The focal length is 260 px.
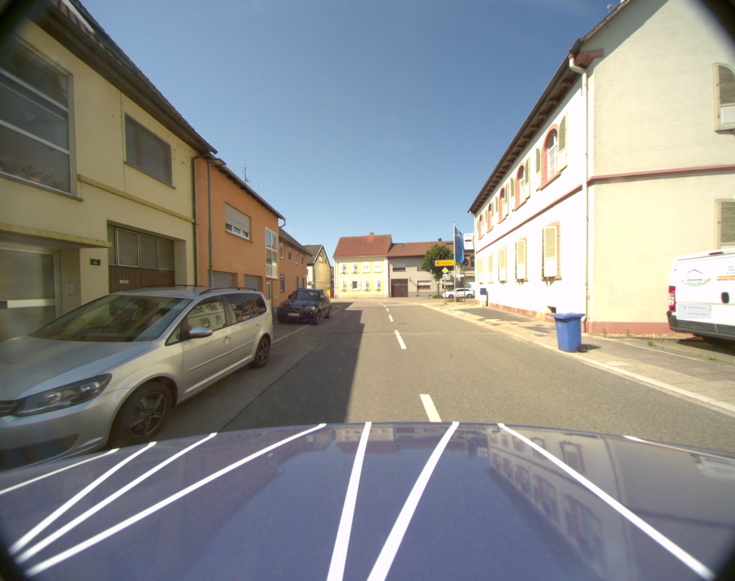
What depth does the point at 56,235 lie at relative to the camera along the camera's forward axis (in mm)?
5206

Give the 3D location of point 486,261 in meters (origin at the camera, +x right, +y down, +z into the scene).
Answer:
(8.92, -2.42, 19.64)

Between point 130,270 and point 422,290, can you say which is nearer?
point 130,270

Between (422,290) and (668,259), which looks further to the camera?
(422,290)

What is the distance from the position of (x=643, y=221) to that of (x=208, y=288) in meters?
14.7

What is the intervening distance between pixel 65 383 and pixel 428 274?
1683 inches

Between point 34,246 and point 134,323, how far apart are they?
2285 mm

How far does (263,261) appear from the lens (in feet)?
50.4

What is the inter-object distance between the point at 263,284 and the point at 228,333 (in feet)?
39.2

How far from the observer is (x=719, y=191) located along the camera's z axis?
22.5 feet

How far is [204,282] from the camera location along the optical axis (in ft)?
32.3

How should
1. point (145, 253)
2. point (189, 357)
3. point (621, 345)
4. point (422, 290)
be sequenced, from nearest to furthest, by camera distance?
point (189, 357) < point (621, 345) < point (145, 253) < point (422, 290)

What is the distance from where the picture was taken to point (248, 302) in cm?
510

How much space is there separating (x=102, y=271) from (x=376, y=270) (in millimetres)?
39567

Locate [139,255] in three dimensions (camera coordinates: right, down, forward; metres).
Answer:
(-6.73, -1.12, 7.58)

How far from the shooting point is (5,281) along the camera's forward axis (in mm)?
5572

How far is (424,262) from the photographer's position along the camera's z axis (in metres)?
39.8

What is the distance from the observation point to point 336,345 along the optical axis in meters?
8.04

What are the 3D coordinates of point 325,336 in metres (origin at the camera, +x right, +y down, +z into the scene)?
(-1.64, 1.64, 9.74)

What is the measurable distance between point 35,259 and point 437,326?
39.4 ft

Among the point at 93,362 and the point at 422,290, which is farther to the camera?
the point at 422,290

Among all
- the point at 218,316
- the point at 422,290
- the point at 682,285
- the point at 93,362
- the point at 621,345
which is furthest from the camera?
the point at 422,290

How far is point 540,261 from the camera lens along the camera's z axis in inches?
422
